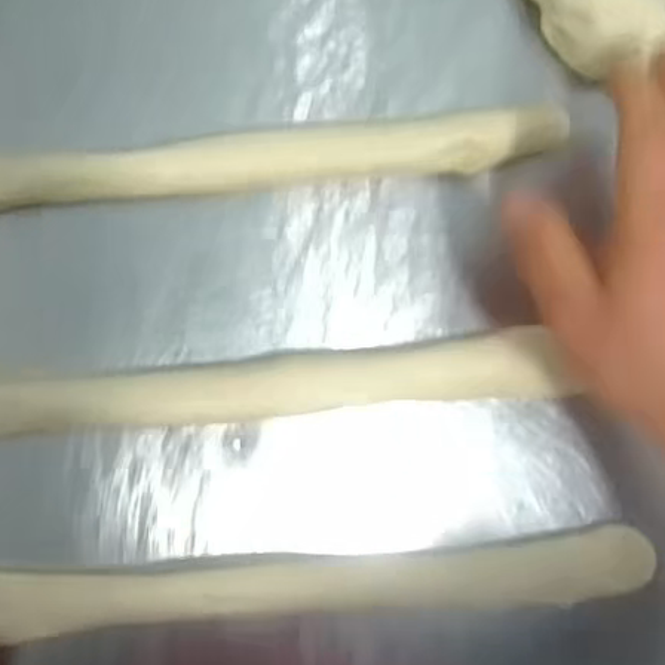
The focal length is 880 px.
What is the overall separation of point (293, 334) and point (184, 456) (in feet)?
0.276

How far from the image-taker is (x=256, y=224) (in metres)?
0.448

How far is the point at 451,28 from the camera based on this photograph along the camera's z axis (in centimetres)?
47.4

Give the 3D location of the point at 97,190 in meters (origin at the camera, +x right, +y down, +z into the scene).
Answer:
(-0.120, -0.072, 0.435)

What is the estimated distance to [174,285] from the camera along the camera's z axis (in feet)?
1.455

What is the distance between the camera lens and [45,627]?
418 mm

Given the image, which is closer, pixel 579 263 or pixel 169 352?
pixel 579 263

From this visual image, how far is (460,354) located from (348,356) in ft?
0.185

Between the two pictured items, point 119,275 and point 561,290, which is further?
point 119,275

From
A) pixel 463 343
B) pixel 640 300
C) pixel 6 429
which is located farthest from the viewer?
pixel 463 343

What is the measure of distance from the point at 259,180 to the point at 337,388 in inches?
4.52

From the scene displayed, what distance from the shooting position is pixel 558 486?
467 millimetres

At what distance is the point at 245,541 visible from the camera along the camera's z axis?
1.475ft

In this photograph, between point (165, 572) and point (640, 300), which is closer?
point (640, 300)

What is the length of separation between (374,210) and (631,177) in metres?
0.126

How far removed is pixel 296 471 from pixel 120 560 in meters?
0.102

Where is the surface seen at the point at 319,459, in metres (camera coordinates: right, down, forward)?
(-0.009, 0.066, 0.460)

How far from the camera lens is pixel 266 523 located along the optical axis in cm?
45.3

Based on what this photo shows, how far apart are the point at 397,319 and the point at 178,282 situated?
0.113 m

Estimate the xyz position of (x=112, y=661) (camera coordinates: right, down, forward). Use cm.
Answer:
(-11.5, 17.1, 44.2)

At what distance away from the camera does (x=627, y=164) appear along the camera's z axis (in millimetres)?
382

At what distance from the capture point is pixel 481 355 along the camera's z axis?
0.467 m

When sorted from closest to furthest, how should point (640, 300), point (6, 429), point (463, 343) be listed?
point (640, 300)
point (6, 429)
point (463, 343)
